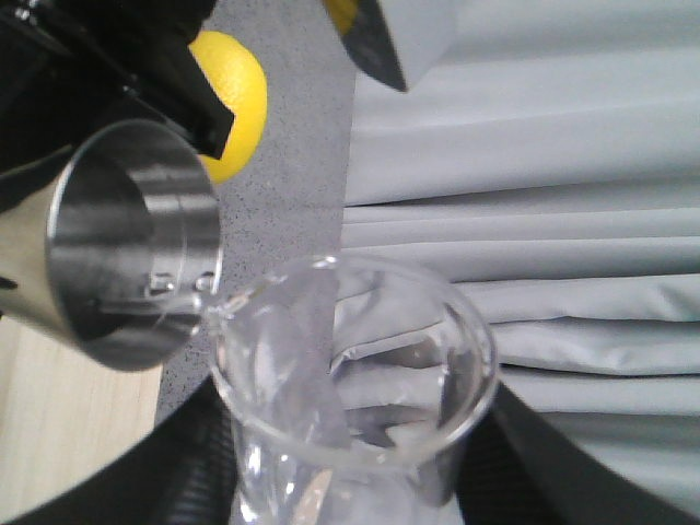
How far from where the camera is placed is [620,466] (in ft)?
1.640

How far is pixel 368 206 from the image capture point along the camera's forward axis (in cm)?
67.2

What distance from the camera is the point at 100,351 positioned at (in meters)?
0.094

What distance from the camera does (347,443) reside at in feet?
0.432

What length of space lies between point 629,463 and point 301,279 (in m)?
0.510

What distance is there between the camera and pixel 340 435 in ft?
0.430

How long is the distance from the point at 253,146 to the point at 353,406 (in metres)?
0.197

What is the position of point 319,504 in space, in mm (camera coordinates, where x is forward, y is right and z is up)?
(90, -6, -42)

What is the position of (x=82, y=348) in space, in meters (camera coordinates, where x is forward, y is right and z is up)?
(0.087, -0.044, -0.016)

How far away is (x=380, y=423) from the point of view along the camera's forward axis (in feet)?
0.435

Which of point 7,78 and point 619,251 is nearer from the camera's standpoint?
point 7,78

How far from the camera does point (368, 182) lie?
66.6cm

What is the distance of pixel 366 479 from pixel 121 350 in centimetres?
5.1

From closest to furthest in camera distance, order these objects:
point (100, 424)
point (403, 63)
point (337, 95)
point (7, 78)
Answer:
1. point (7, 78)
2. point (403, 63)
3. point (100, 424)
4. point (337, 95)

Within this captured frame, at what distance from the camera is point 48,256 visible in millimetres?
81

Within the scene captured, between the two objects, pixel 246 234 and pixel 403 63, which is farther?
pixel 246 234

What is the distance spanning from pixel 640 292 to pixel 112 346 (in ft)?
1.738
